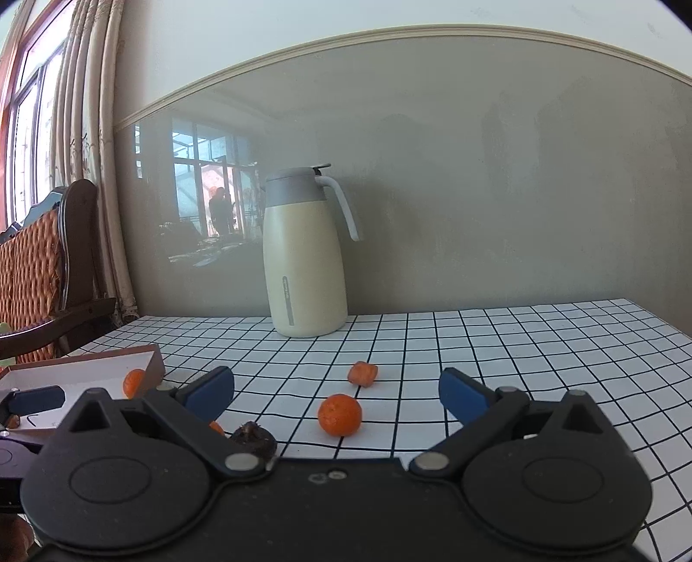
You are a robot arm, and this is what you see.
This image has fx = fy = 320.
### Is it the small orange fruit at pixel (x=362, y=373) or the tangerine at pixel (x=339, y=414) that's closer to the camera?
tangerine

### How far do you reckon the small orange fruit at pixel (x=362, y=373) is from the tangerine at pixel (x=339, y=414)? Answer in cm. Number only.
8.9

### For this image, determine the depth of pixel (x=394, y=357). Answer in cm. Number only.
41.7

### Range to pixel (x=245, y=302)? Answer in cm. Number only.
68.8

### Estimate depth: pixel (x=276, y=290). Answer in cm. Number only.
50.9

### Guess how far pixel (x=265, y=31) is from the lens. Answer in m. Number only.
0.536

